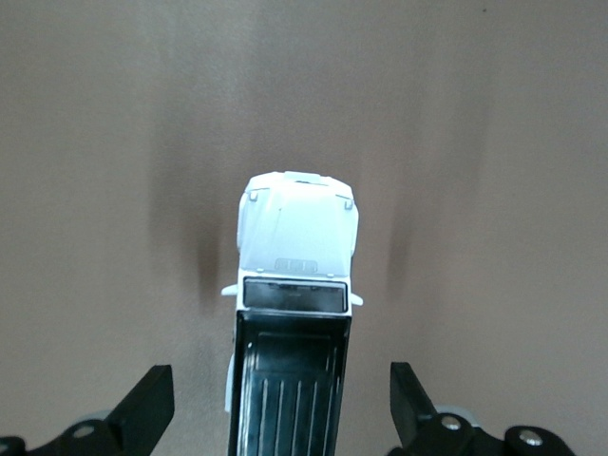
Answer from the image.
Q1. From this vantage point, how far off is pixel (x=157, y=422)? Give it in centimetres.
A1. 13.5 cm

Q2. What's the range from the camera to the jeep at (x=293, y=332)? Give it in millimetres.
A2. 127 mm

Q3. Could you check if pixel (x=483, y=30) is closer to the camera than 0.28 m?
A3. yep

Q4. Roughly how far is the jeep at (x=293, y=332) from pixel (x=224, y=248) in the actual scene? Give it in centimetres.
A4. 6.9 cm

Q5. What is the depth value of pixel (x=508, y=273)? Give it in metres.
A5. 0.196 m

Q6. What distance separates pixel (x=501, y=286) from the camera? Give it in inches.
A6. 7.7 in

